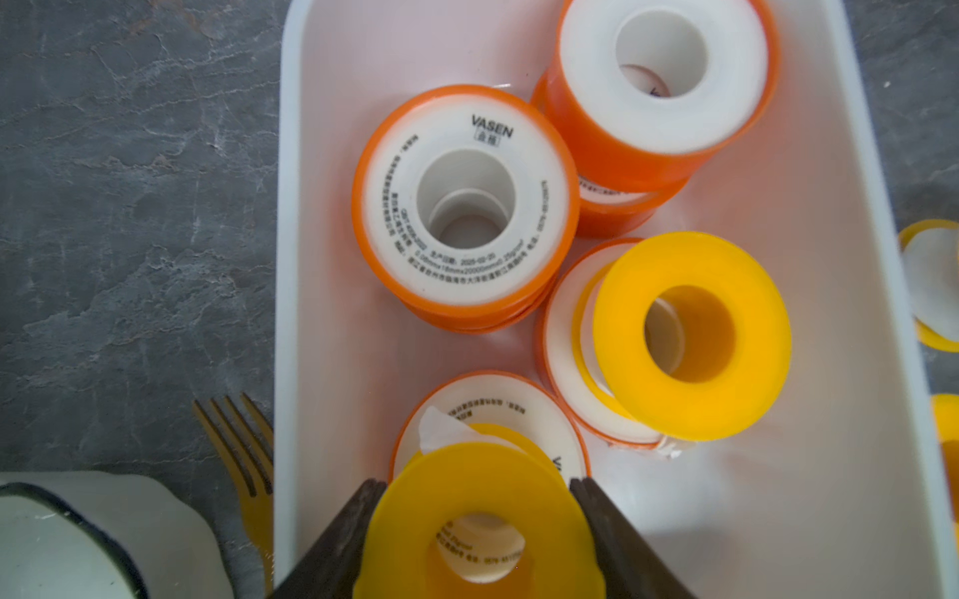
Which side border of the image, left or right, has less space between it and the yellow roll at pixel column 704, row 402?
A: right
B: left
A
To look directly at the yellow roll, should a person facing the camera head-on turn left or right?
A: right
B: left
B
